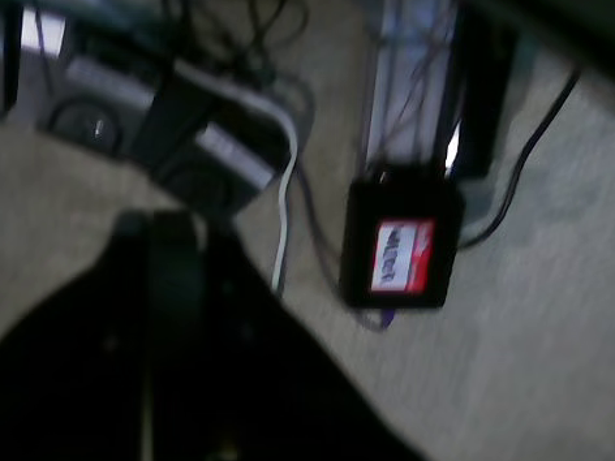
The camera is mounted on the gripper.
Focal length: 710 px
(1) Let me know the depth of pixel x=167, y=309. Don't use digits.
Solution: Ten centimetres
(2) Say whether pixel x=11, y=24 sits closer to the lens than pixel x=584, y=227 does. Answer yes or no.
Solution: Yes
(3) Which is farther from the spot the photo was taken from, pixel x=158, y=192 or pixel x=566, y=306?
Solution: Pixel x=566, y=306
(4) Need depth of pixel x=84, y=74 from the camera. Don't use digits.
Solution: Sixty-eight centimetres
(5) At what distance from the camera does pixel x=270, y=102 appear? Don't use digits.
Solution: Seventy-four centimetres
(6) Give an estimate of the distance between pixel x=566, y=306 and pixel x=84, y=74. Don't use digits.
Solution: Sixty-three centimetres
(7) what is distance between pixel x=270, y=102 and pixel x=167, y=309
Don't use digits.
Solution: Sixty-six centimetres
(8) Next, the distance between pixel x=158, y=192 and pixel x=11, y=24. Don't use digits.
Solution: Twenty-three centimetres
